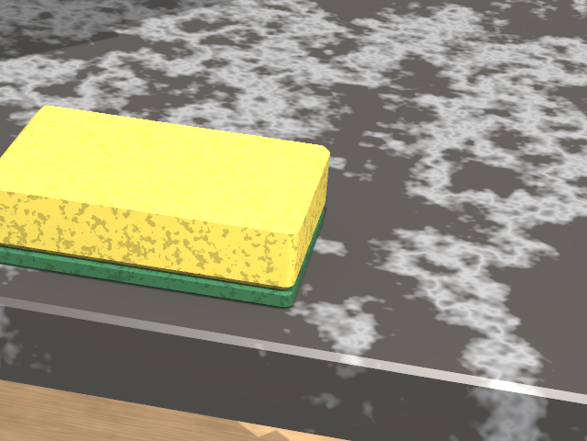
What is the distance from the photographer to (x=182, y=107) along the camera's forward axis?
0.694 metres

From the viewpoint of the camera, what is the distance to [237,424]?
185.8cm

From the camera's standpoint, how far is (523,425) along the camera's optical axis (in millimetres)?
535

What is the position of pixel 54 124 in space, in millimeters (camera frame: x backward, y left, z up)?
(-602, 80, 32)

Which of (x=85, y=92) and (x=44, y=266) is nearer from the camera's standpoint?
(x=44, y=266)

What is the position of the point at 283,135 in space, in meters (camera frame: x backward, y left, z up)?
(-0.679, 0.004, 0.032)

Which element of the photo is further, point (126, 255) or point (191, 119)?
point (191, 119)

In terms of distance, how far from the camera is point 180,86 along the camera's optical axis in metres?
0.713

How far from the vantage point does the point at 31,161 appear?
22.62 inches

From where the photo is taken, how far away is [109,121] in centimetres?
60.7

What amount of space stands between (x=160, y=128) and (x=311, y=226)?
0.066 metres

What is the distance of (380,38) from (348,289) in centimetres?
23.0

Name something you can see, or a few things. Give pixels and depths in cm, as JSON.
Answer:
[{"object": "sponge", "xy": [161, 205], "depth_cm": 55.4}]

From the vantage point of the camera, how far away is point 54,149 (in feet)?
1.916

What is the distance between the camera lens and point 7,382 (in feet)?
6.213

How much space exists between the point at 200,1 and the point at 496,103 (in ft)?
0.508

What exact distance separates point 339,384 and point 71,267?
94 millimetres
